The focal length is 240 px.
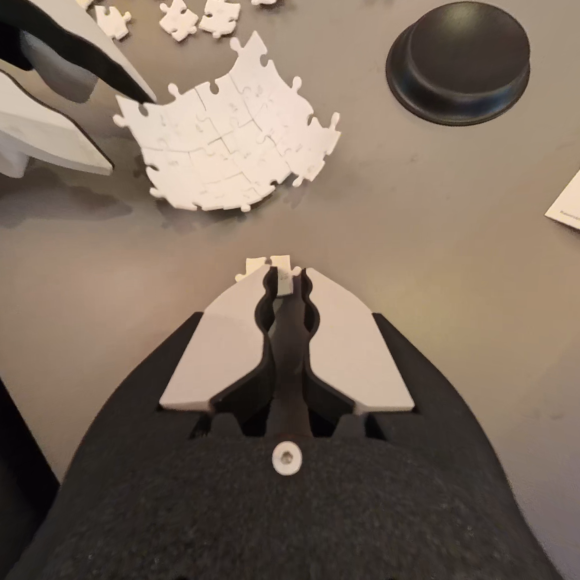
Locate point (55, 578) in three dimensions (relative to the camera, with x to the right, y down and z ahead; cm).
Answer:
(-3.5, 4.2, 3.6)

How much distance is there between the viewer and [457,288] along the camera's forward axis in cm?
14.2

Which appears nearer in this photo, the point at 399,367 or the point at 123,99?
the point at 399,367

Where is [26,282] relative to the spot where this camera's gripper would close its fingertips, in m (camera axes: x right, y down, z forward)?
(-0.175, 0.005, 0.020)

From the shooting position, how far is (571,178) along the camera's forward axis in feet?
0.484

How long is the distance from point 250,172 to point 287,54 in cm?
10.4

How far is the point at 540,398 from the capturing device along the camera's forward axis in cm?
12.8

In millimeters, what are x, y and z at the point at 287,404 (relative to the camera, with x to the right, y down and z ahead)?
(-1, 65, 138)

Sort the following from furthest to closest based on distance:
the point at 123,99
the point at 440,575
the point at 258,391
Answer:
the point at 123,99
the point at 258,391
the point at 440,575

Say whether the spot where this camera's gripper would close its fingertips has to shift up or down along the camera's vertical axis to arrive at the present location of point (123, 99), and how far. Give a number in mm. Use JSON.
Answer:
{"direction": "up", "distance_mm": 96}

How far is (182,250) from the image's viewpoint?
159 millimetres

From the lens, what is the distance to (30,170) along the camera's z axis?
178mm

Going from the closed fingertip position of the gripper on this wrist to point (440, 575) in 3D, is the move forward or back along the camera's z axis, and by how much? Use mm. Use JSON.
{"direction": "back", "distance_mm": 106}

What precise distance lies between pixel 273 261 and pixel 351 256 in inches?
1.89

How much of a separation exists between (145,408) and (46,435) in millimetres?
148

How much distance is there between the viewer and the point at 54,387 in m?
0.149

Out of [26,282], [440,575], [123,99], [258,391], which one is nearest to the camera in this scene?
[440,575]

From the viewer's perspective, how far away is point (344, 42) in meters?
0.177

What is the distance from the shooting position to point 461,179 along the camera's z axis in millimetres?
153

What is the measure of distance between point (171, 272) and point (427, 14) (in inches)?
9.39

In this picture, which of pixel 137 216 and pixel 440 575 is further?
pixel 137 216

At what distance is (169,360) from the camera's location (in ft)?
0.242

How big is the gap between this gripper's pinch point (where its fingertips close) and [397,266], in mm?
66

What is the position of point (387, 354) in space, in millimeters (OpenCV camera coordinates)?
(31, 20, 77)

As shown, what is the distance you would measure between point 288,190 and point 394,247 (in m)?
0.078

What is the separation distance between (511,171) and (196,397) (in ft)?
0.691

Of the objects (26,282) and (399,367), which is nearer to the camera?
(399,367)
